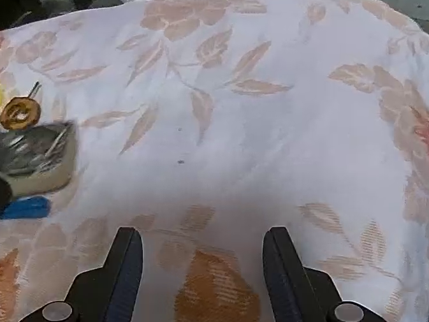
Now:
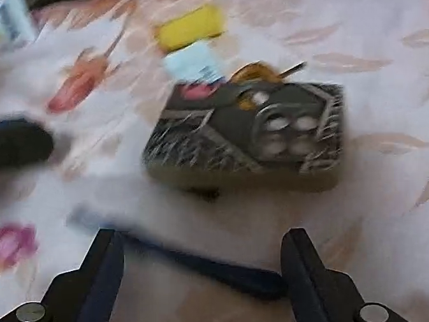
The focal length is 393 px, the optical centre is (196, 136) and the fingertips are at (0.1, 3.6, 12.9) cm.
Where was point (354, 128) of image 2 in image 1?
[81, 116]
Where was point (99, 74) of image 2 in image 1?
out of view
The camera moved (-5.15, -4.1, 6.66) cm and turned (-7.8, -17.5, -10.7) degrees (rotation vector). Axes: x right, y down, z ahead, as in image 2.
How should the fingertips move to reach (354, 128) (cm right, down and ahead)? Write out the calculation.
Same point in image 1: (81, 116)
Lens distortion: too large to triangulate
Depth ≈ 13.8 cm
Right of the camera ≈ 5.9 cm
Down from the camera ≈ -0.3 cm
Offset = (right, down, depth) - fingertips = (5.9, -0.3, 13.8) - (0.1, 3.6, 12.9) = (5.8, -3.9, 0.9) cm
Would the fingertips close on that exact spot? no
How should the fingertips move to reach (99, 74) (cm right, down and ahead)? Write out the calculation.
Same point in image 1: out of view, so can't triangulate
Depth ≈ 20.3 cm
Right of the camera = (x - centre x) · depth / focal length = (99 - 196) · 20.3 / 393 = -5.0 cm
Down from the camera = (y - centre y) · depth / focal length = (74 - 136) · 20.3 / 393 = -3.2 cm
Offset = (right, down, depth) - fingertips = (-5.0, -3.2, 20.3) - (0.1, 3.6, 12.9) = (-5.1, -6.8, 7.4) cm
Would the fingertips close on that exact spot? no
